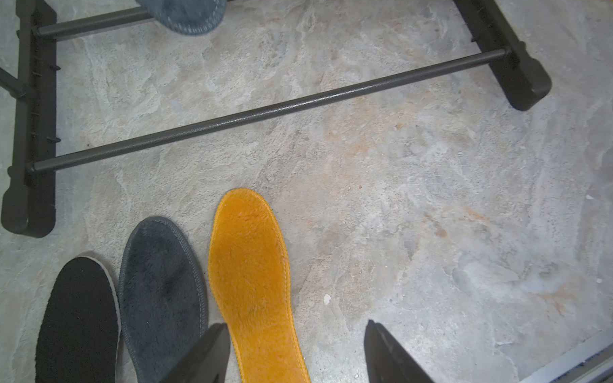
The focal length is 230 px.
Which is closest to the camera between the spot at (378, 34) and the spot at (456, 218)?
That's the spot at (456, 218).
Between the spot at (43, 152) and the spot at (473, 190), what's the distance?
The distance is about 47.7 cm.
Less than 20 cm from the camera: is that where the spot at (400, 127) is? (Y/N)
N
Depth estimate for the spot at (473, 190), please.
The camera is 25.9 cm from the spot at (473, 190).
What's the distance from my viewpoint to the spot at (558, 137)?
Its depth is about 28.4 cm.
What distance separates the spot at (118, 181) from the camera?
24.6 cm.
